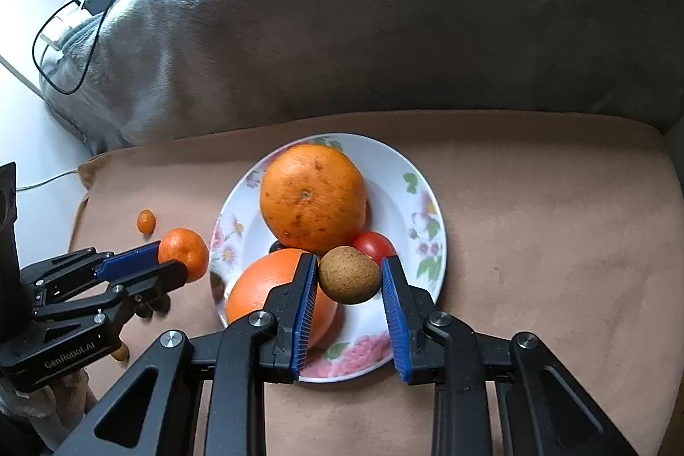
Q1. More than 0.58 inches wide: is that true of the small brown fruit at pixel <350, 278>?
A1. Yes

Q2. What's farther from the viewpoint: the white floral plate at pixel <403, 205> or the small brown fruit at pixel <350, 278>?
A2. white floral plate

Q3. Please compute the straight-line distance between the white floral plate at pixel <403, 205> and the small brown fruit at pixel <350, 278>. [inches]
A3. 3.8

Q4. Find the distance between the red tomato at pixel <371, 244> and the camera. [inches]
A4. 7.1

